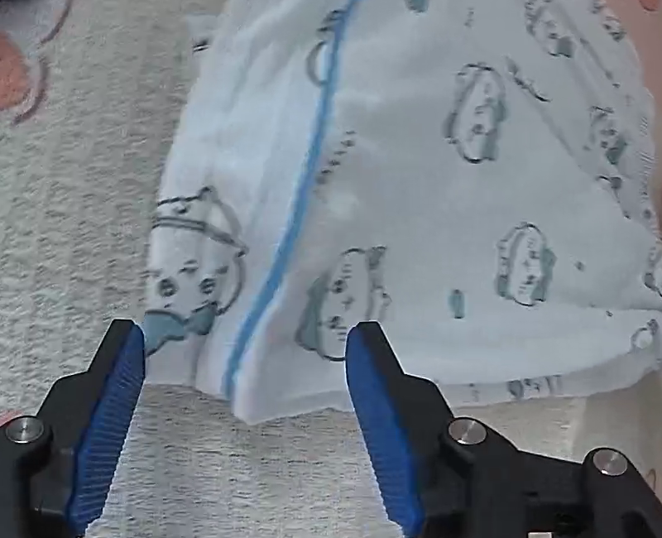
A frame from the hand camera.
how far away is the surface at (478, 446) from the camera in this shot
about 8.1 cm
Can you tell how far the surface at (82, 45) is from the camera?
about 12.4 cm
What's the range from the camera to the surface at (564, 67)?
about 27.1 cm
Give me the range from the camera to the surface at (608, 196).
about 25.0 cm
